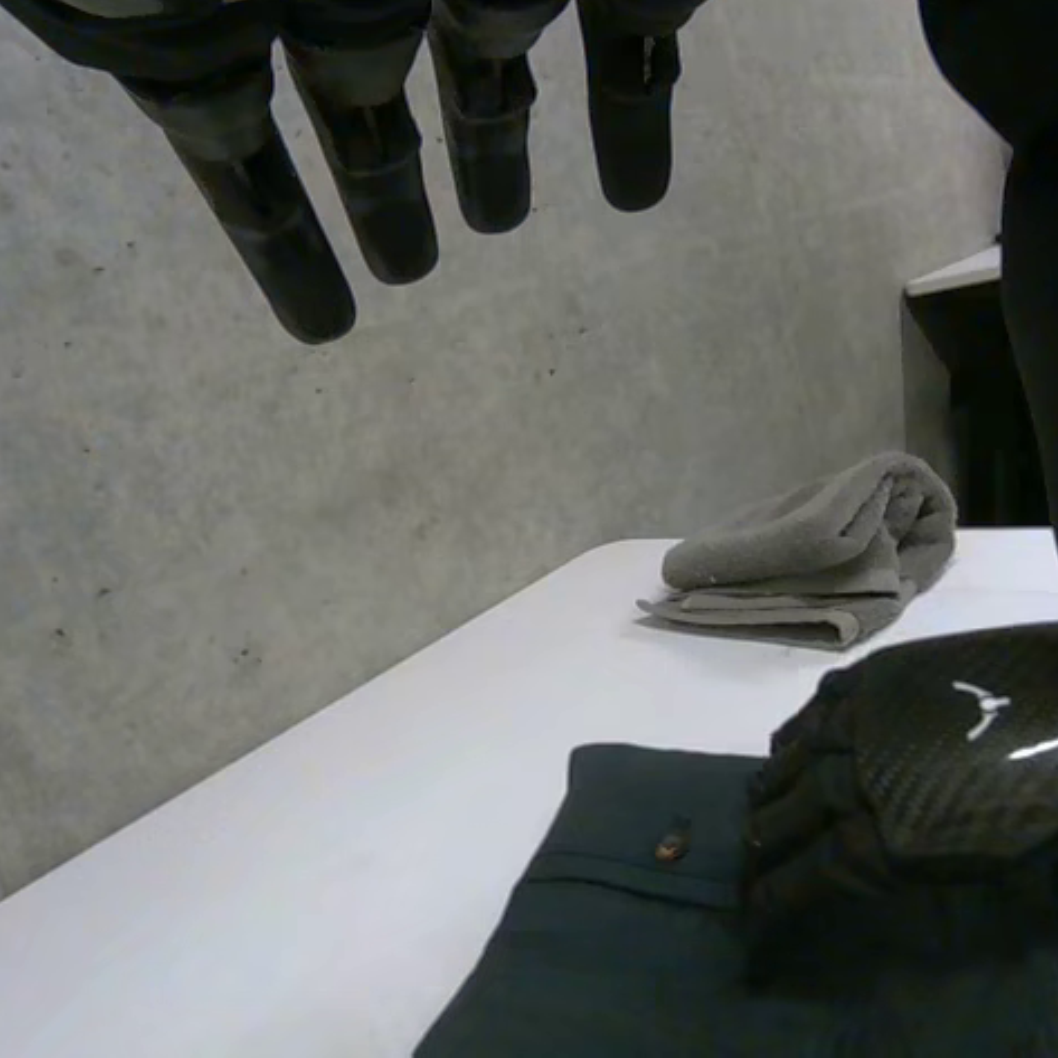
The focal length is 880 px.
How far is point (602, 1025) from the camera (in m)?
0.331
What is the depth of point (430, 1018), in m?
0.381
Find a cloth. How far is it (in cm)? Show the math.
Pixel: (826, 560)
Edges: (679, 623), (954, 514)
Size in the image = √((954 − 679)² + (623 − 514)²) = 296 px
Physical size ≈ 23.6 cm
Distance = focal length × physical size / size in the image = 880 × 23.6 / 296 = 70.2 cm
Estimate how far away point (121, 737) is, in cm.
65.1
